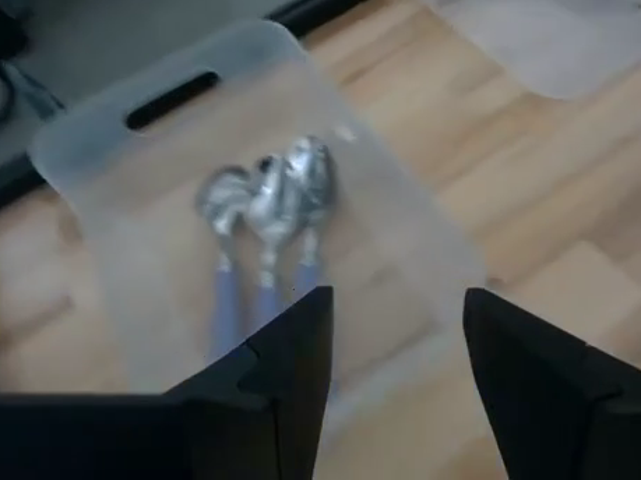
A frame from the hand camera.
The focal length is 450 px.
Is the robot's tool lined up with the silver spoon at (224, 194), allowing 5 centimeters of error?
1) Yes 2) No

2) No

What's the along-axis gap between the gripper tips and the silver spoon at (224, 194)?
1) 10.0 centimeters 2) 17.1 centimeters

2) 17.1 centimeters

